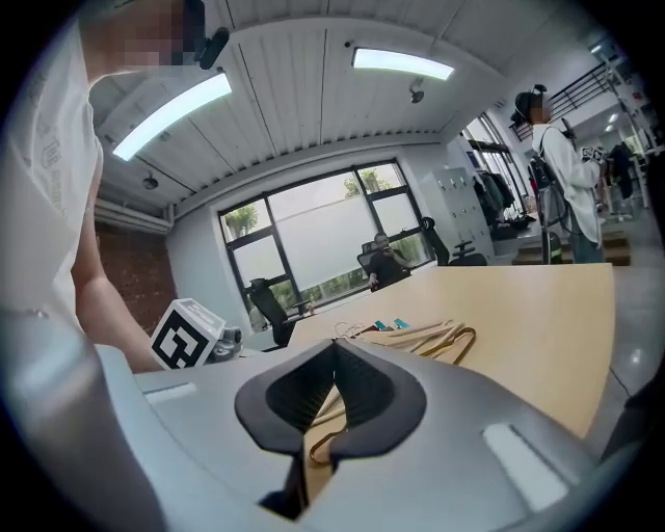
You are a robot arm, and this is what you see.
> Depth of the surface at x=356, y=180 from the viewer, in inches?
101.4 inches
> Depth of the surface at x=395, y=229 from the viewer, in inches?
104.5 inches
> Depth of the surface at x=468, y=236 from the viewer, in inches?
78.1 inches
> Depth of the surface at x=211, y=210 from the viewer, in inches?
82.7 inches
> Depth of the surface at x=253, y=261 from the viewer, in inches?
94.5 inches
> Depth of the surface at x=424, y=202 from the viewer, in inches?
95.1 inches
